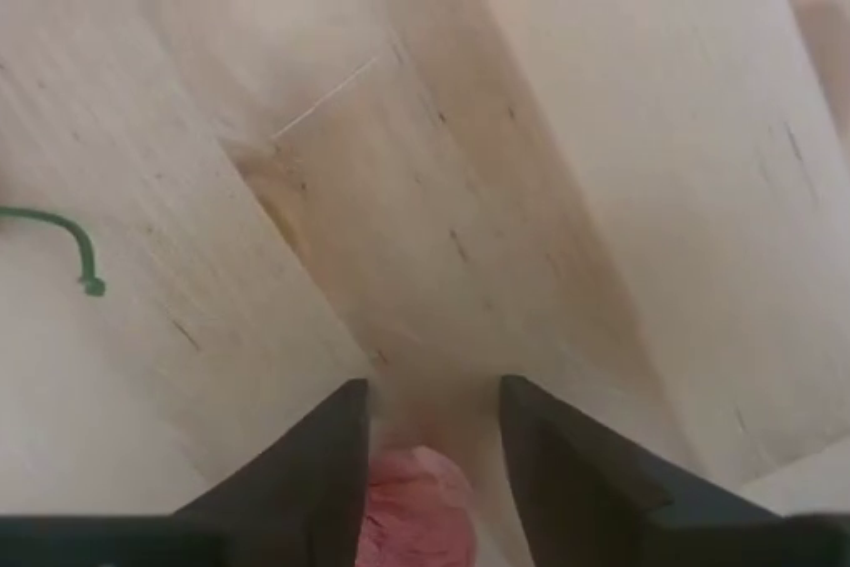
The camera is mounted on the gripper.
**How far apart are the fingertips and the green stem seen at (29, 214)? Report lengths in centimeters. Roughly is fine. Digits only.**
9

